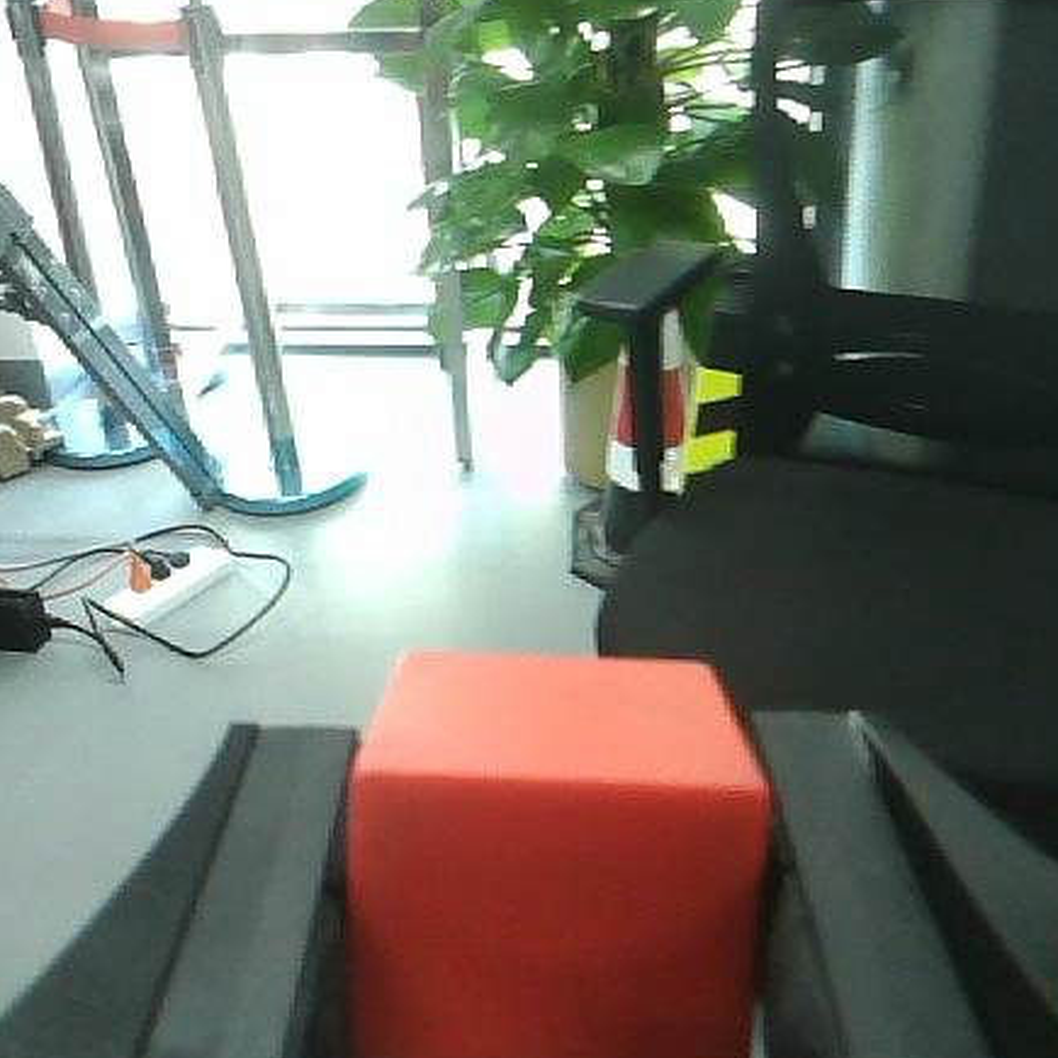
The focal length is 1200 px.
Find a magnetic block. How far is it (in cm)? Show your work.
Position in the image: (558, 828)
Edge pixels: (349, 873), (762, 873)
Size in the image = 762 − 349 = 413 px
True size ≈ 3.1 cm
Distance from the camera = focal length × true size ÷ size in the image = 1200 × 3.1 ÷ 413 = 9.0 cm
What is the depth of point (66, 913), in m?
1.379
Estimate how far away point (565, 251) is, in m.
1.952
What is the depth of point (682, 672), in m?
0.106
